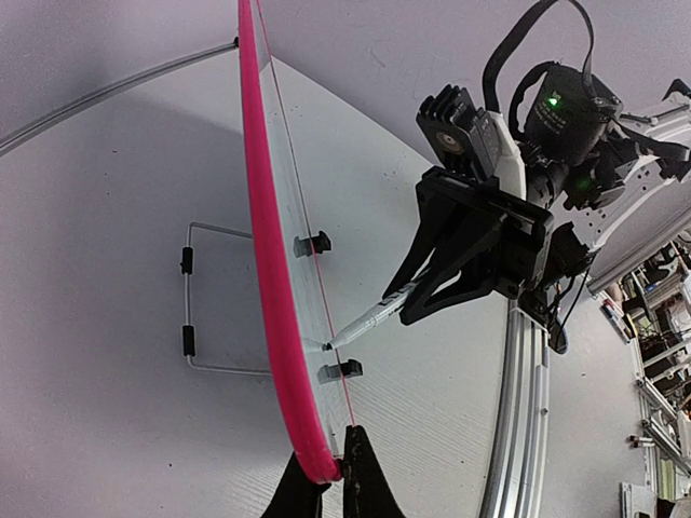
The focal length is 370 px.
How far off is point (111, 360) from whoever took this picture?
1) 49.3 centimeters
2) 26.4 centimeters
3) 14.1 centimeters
2
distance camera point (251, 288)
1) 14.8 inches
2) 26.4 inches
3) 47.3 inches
1
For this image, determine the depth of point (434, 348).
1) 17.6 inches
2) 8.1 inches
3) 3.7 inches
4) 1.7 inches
1
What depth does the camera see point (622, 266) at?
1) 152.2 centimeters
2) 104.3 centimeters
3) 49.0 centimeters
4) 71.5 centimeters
4
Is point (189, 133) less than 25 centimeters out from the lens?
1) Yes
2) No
2
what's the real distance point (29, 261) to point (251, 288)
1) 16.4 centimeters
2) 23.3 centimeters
2
